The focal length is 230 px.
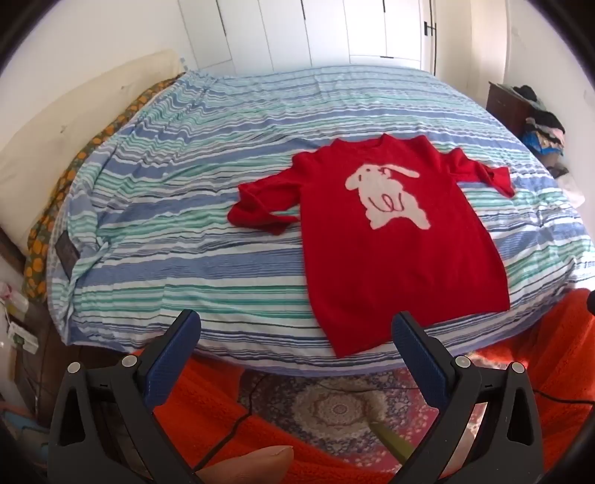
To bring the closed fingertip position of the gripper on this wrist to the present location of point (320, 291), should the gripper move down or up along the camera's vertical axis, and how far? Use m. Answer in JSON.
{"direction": "down", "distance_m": 0.031}

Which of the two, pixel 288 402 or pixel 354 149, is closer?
pixel 354 149

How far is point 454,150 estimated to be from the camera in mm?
458

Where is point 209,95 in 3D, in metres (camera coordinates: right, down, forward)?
(-0.461, -0.822, 0.996)

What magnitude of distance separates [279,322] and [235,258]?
13.7 centimetres

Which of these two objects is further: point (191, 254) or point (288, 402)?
point (288, 402)

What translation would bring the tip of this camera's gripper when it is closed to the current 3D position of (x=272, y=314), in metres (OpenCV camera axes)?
(-0.031, 0.064, 0.189)

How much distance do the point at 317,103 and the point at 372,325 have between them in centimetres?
85.6

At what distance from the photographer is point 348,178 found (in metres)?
0.465

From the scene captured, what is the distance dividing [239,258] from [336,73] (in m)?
1.350

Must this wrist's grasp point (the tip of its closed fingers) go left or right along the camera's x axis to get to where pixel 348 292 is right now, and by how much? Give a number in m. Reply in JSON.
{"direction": "right", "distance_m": 0.076}

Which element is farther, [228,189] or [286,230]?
[228,189]

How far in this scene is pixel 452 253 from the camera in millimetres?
310

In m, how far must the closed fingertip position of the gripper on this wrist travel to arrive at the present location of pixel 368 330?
0.196

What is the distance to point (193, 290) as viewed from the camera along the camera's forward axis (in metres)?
0.349

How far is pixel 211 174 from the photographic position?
56.9 centimetres

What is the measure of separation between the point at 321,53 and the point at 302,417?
2.716m

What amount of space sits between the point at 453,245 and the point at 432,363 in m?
0.335

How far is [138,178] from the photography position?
0.597 m

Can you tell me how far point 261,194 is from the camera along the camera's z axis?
47.0 centimetres

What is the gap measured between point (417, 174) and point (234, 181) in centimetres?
43.4

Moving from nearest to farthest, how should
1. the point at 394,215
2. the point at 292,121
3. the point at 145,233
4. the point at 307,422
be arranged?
the point at 394,215
the point at 145,233
the point at 307,422
the point at 292,121

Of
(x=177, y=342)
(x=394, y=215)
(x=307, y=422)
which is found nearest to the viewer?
(x=177, y=342)

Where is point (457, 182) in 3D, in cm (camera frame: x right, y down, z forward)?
(38.1, -14.8, 42.0)

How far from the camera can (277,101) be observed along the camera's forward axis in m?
0.881

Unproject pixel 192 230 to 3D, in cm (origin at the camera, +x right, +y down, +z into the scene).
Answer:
(-21.5, -3.2, 44.9)

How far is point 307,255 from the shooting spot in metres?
0.355
